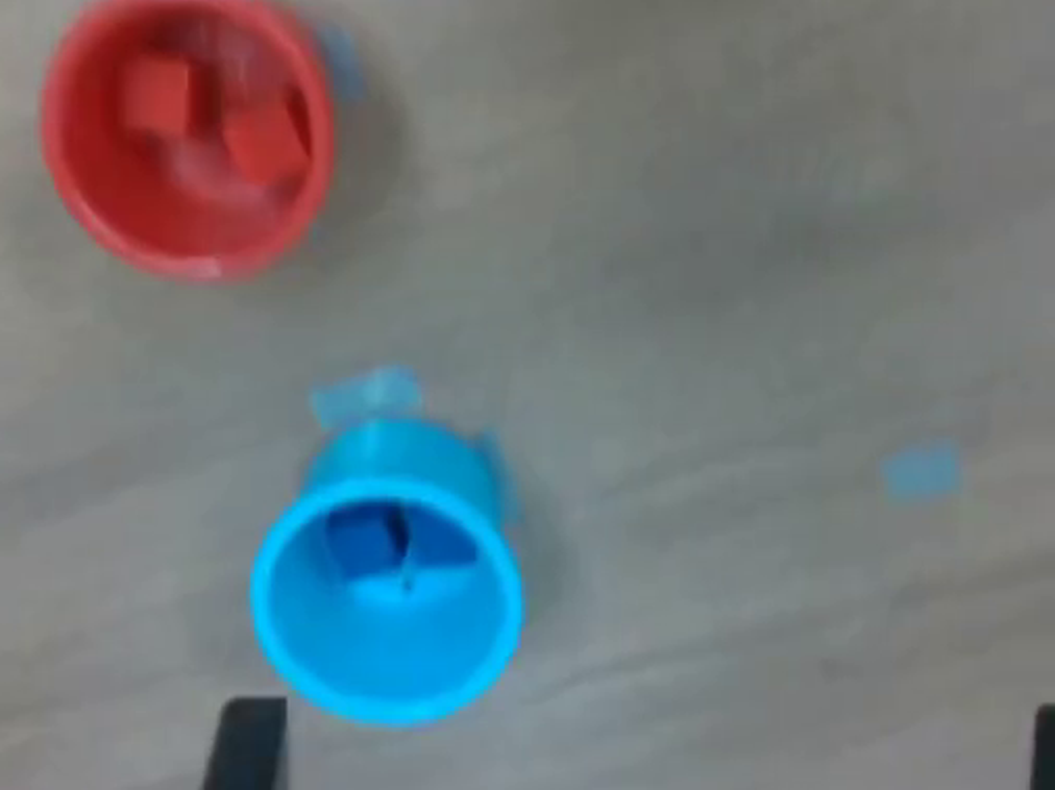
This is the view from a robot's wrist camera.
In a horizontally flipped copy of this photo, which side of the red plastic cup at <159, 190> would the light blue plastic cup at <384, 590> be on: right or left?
left
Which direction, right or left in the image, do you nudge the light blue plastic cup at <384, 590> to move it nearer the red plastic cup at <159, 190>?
left
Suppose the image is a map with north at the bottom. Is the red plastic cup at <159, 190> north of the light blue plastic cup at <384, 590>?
no
